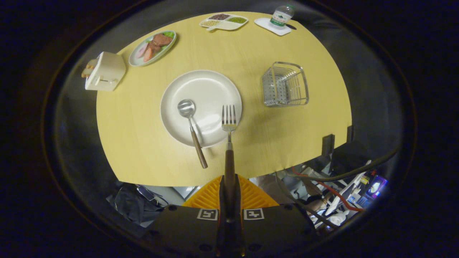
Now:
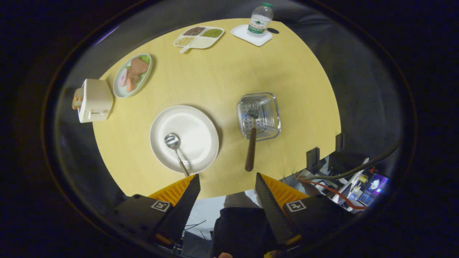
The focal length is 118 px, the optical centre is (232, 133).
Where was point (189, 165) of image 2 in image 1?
[202, 138]
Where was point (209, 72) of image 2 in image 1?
[234, 48]
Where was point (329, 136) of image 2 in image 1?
[342, 126]
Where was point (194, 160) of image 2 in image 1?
[208, 132]
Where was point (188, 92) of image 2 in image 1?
[211, 63]
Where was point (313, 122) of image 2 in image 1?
[328, 107]
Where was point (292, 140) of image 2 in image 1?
[310, 121]
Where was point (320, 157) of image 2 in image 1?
[334, 146]
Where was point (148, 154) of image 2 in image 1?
[154, 125]
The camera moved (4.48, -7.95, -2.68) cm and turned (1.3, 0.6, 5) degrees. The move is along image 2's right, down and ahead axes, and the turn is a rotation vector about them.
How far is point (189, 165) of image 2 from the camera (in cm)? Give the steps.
Same point in image 1: (202, 138)
Lens distortion: too large to triangulate
Depth by eye ≈ 31.2 cm
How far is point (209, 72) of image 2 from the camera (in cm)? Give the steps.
Same point in image 1: (234, 48)
Lens distortion: too large to triangulate
Depth by eye ≈ 29.4 cm
